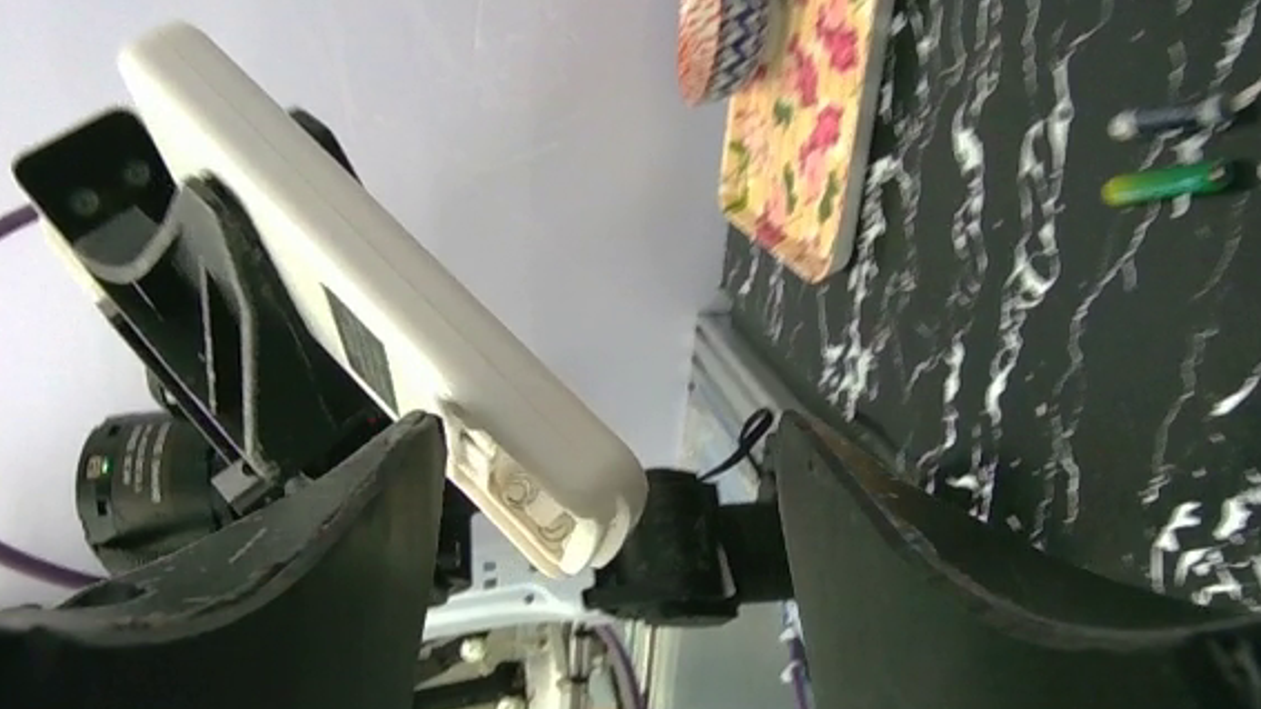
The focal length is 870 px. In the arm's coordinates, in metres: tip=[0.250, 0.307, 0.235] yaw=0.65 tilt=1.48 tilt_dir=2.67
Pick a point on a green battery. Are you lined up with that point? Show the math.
Green battery: at (1197, 178)
Where the gripper would land, going straight down: (614, 433)
Gap right in the image ~ -0.073 m (measured in the arm's xy plane; from this camera angle, the point appears right of the landing spot)
Gap up in the image ~ 0.093 m
Image right, in the arm's axes = (cos(yaw), sin(yaw)) = (cos(0.65), sin(0.65)) = (0.796, 0.605)
Image up, in the arm's axes = (-sin(yaw), cos(yaw)) = (-0.605, 0.796)
Move = gap right * image right + gap up * image up = -0.073 * (0.796, 0.605) + 0.093 * (-0.605, 0.796) = (-0.114, 0.030) m
New position = tip + move = (0.250, 0.307) + (-0.114, 0.030) = (0.136, 0.337) m
Length of the move = sqrt((-0.114)**2 + 0.030**2) = 0.118 m
Lined up (within 0.02 m)? 0.118 >= 0.02, so no
